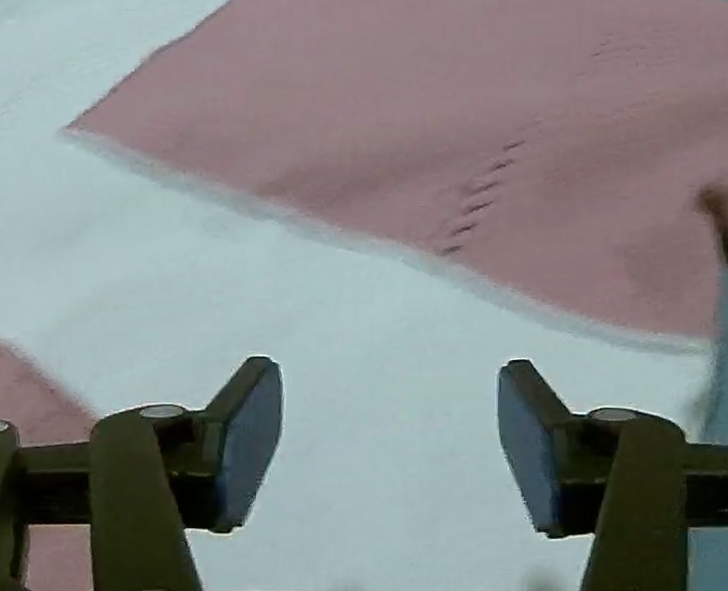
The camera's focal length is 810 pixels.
Give me the range from the camera to the spot at [137, 573]. A rough figure will do.
7 centimeters
Estimate depth: the spot at [448, 536]. A rough figure will do.
22 centimeters
Roughly how far is the spot at [52, 93] from the spot at [641, 61] in the actual scene? A rough figure will do.
28 centimeters
